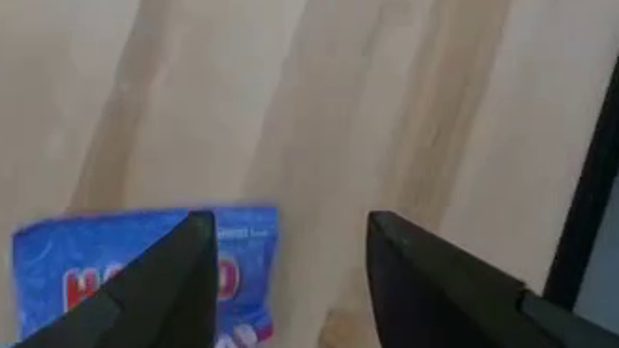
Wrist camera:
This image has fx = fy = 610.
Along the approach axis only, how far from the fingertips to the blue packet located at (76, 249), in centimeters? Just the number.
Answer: 4.0
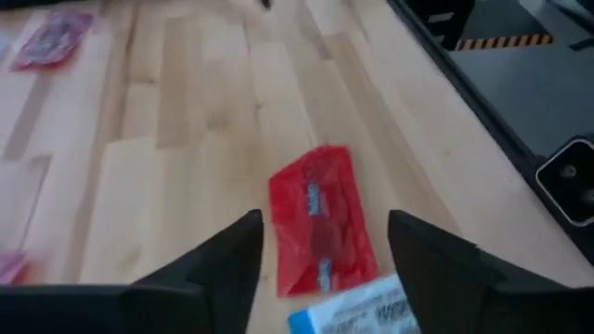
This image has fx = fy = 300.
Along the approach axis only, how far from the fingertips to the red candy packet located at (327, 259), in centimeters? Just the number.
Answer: 6.0
